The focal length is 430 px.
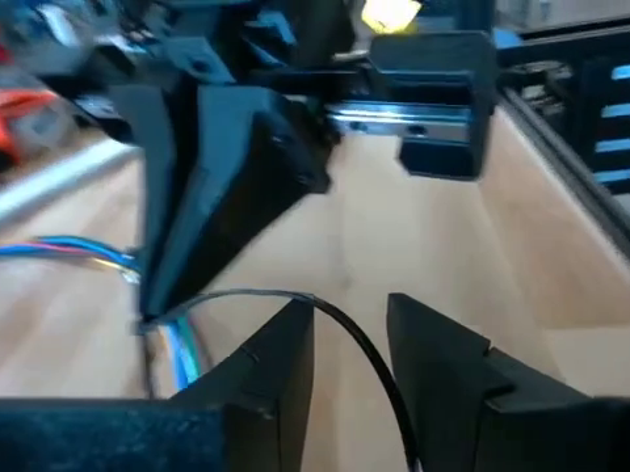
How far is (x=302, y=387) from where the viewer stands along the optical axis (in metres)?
0.071

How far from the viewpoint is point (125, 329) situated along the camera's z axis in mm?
225

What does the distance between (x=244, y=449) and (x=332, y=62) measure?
12.1 cm

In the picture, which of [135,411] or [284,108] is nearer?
[135,411]

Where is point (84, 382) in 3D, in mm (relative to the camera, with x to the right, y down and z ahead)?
(-109, 69, 199)

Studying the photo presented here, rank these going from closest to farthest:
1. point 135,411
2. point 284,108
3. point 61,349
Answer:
1. point 135,411
2. point 284,108
3. point 61,349

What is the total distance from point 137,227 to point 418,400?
0.923 feet

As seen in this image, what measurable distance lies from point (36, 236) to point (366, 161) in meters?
0.269

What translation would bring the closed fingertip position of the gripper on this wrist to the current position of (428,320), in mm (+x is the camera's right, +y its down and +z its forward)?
(13, -3, -23)

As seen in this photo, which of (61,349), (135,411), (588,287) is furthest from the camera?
(61,349)

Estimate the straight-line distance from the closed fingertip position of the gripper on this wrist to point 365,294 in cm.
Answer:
11.1

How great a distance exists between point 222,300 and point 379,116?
0.471 ft

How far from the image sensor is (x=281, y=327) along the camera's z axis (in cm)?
8.1

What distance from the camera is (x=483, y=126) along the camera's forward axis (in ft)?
0.403

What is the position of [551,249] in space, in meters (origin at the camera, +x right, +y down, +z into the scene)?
(0.125, 0.007, 0.222)

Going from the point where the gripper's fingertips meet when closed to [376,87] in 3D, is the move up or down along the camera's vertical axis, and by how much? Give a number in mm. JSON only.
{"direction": "up", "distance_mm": 63}

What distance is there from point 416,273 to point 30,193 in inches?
14.03

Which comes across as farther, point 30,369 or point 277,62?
point 30,369

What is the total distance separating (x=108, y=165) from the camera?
0.428 metres

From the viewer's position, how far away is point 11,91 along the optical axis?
0.530 m

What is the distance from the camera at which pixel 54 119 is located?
500mm

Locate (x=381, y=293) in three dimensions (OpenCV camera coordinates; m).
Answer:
(0.034, 0.029, 0.217)

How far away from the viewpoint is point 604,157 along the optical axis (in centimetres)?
51.7

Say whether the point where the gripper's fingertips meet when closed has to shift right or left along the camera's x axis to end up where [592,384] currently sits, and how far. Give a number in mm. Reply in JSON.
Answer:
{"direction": "right", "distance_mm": 94}

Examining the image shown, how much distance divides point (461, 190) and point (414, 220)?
47 mm

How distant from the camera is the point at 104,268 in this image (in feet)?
0.916

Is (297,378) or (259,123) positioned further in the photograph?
(259,123)
